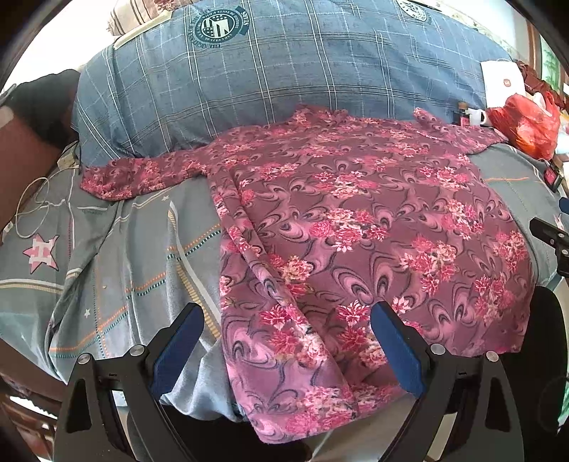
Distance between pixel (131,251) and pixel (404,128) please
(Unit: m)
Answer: 0.572 m or so.
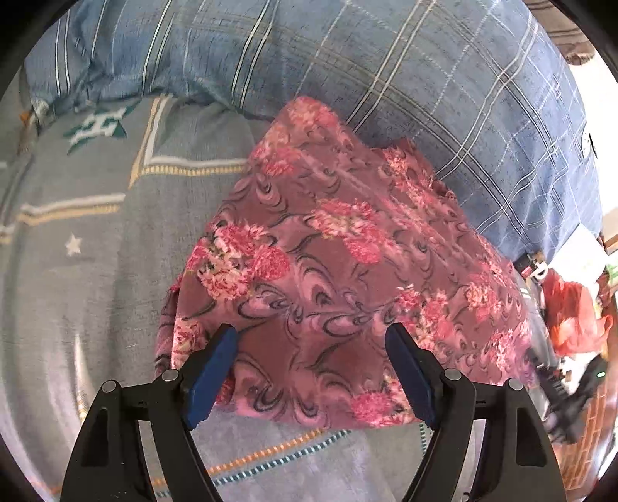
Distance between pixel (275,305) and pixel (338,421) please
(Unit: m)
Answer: 0.073 m or so.
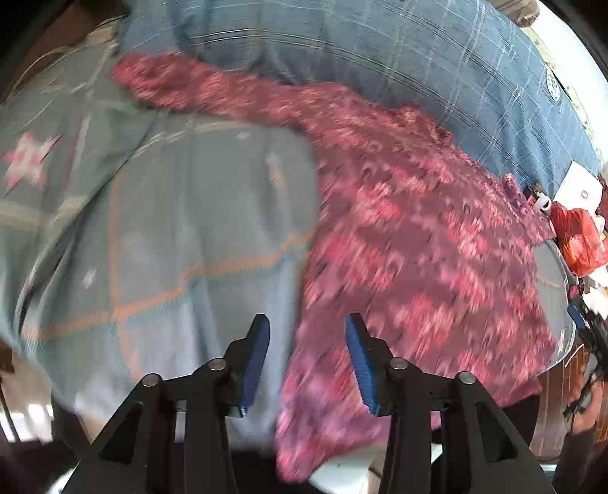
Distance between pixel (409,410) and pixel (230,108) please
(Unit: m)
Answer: 0.399 m or so.
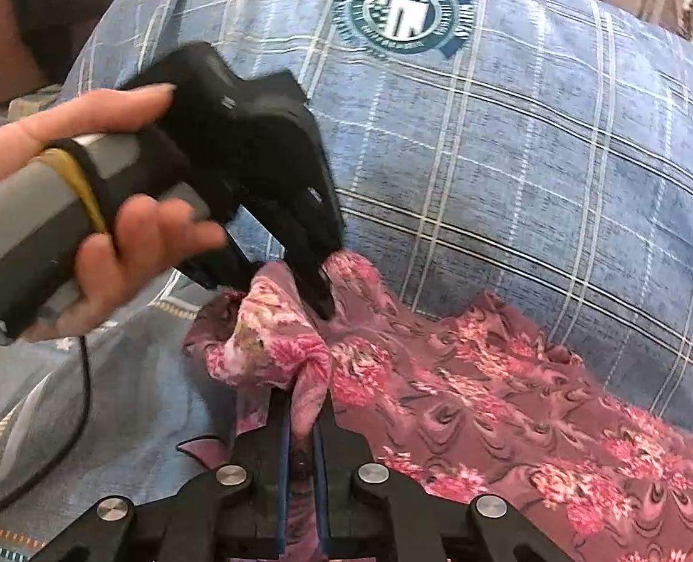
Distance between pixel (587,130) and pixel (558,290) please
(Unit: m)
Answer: 0.150 m or so.
